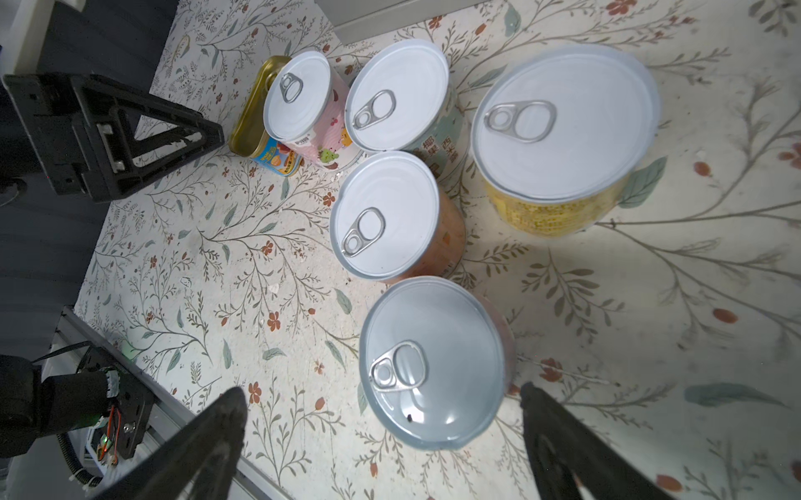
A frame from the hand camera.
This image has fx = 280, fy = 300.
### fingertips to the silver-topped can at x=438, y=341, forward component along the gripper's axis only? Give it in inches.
Estimated 1.6 inches.

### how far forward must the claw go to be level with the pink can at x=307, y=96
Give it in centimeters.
19.2 centimeters more.

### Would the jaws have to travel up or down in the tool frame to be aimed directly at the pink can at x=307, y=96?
In the tool frame, the vertical direction toward the pink can at x=307, y=96 is up.

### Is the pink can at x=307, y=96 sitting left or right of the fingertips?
For the pink can at x=307, y=96, it's left.

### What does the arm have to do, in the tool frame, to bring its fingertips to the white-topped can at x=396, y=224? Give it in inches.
Move 0.3 inches right, 0.9 inches up and 3.4 inches forward.

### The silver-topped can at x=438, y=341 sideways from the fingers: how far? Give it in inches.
It comes to 1.1 inches right.

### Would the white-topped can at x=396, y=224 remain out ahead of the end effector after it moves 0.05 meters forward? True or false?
True.

